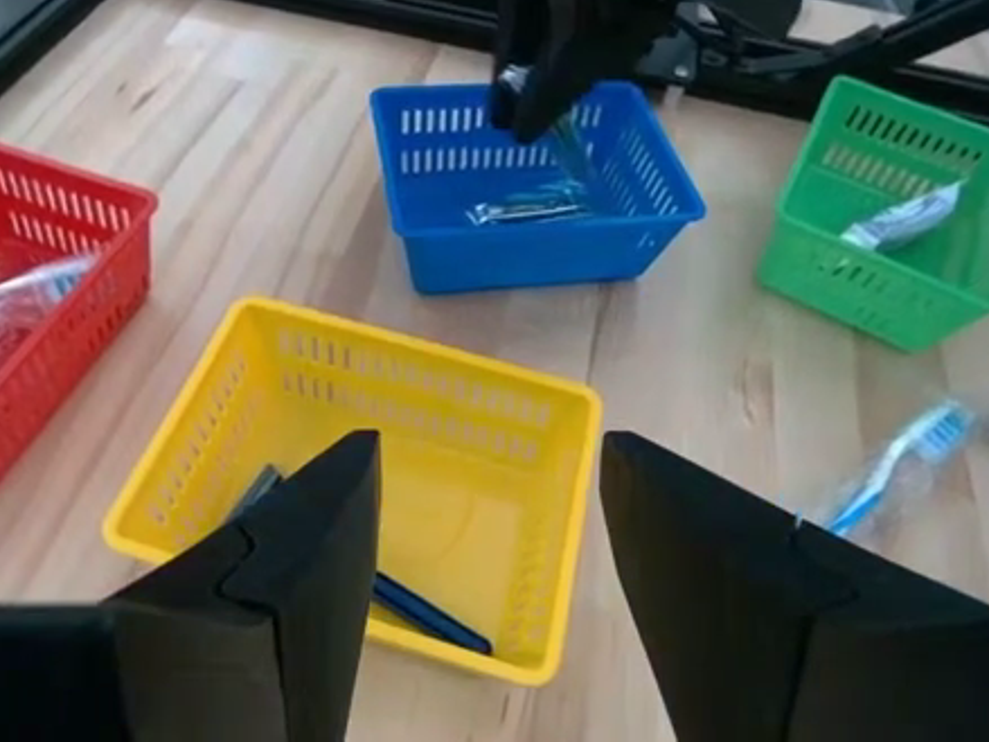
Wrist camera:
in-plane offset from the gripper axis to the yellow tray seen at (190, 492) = 10.4 centimetres to the left; 9.6 centimetres down
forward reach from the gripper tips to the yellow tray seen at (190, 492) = 14.9 centimetres
